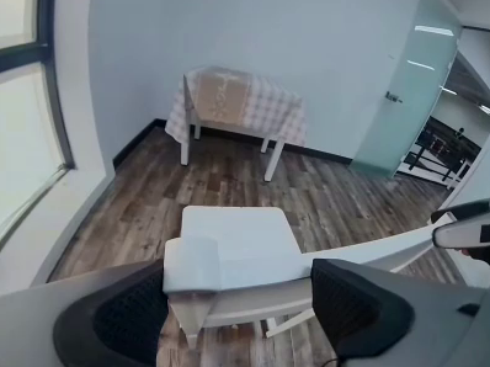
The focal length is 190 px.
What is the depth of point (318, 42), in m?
1.474
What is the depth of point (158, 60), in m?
1.535
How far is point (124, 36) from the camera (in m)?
0.930
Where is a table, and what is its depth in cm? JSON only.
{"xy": [235, 96], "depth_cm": 114.4}
